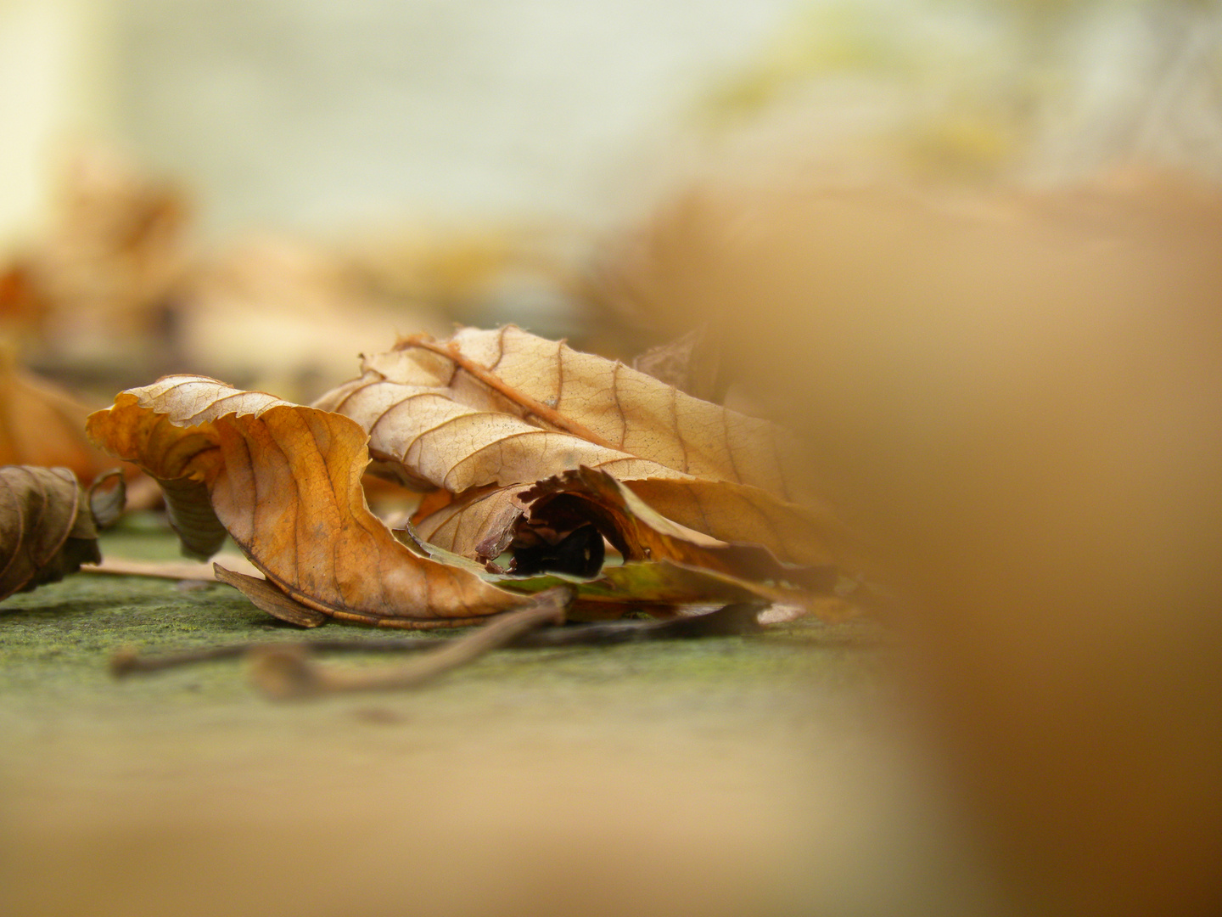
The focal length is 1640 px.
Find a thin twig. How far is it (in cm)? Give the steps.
Pixel: (535, 637)
Edge pixels: (110, 661), (755, 622)
Size in the image = √((755 - 110)² + (661 - 622)²) = 646 px
Actual size ≈ 8.4 cm
Depth = focal length · actual size / size in the image = 1640 · 8.4 / 646 = 21.3 cm
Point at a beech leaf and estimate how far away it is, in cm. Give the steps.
Pixel: (569, 428)
Edge pixels: (331, 391), (830, 516)
Size in the image = √((830 - 331)² + (516 - 391)²) = 514 px
Actual size ≈ 8.5 cm
Depth = focal length · actual size / size in the image = 1640 · 8.5 / 514 = 27.1 cm
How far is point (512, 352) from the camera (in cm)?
29.0
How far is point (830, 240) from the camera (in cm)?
16.8
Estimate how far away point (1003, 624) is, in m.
0.164
